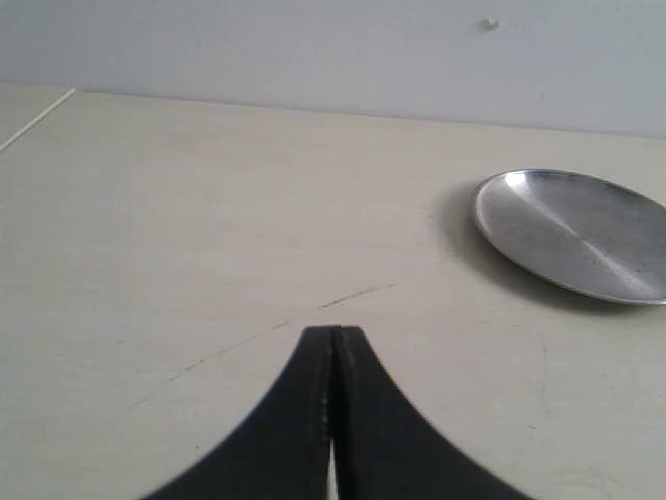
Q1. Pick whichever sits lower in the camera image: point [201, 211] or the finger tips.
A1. the finger tips

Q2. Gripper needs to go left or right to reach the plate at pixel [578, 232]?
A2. right

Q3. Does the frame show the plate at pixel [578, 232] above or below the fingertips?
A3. above

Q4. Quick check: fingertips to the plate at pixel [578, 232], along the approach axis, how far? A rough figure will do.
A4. ~35 centimetres

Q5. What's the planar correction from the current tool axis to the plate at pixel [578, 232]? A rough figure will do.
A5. right by 23 centimetres, then down by 10 centimetres

